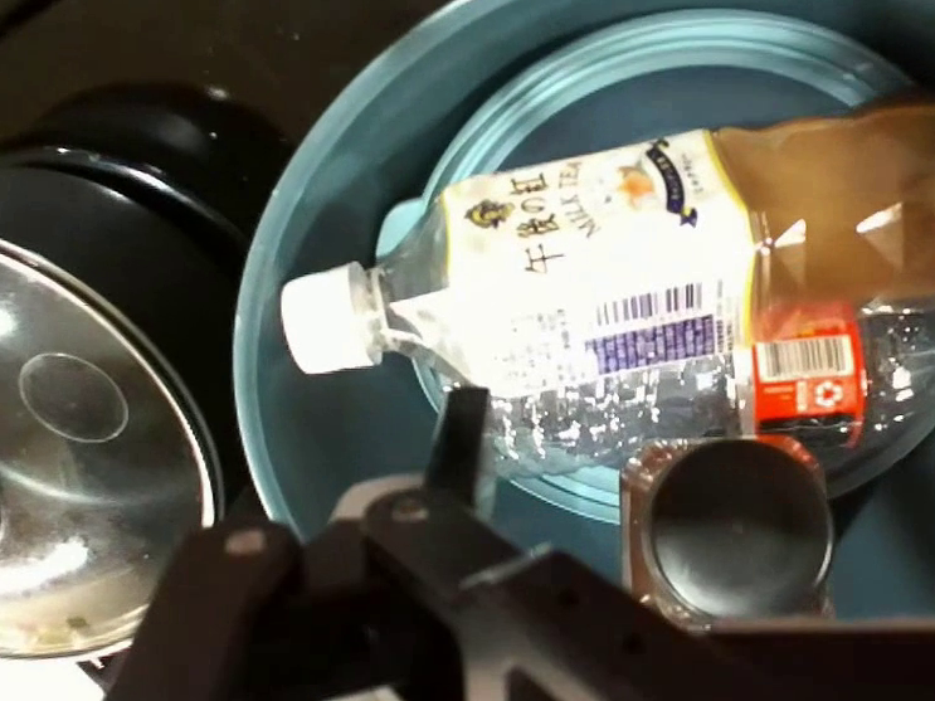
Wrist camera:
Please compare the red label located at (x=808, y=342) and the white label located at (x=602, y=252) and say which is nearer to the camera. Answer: The white label
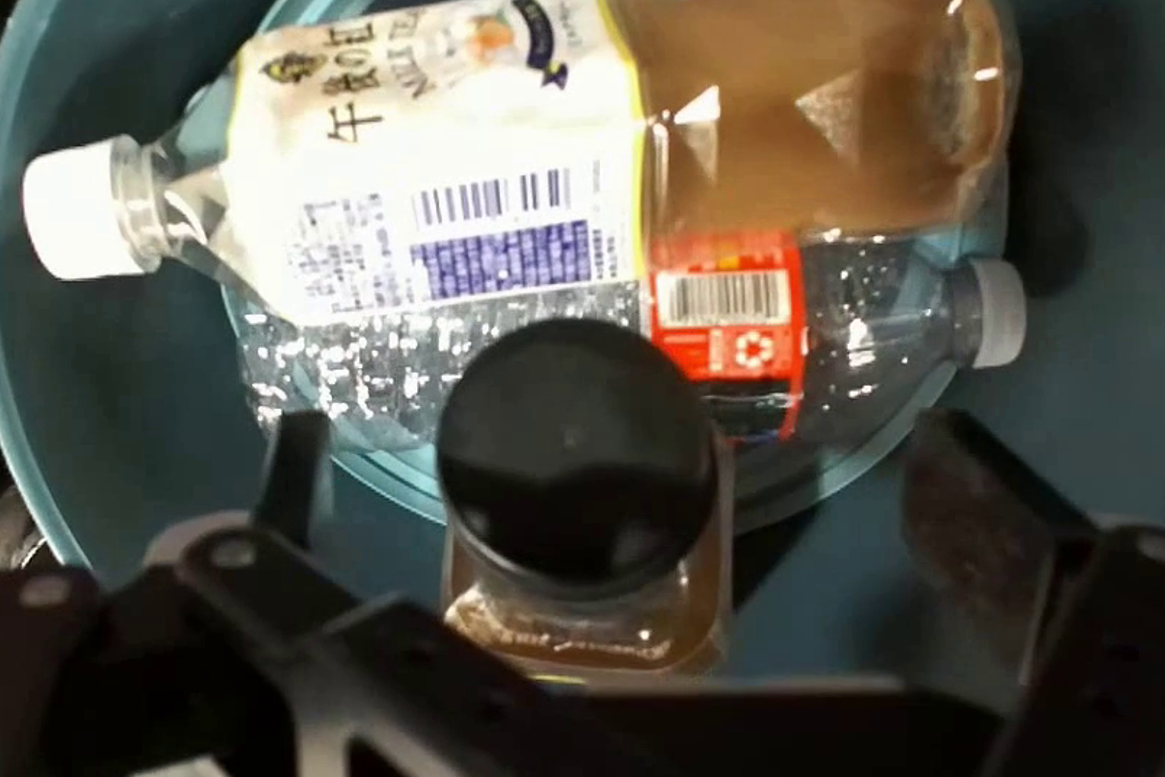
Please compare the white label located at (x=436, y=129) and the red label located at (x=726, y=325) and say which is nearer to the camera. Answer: The white label
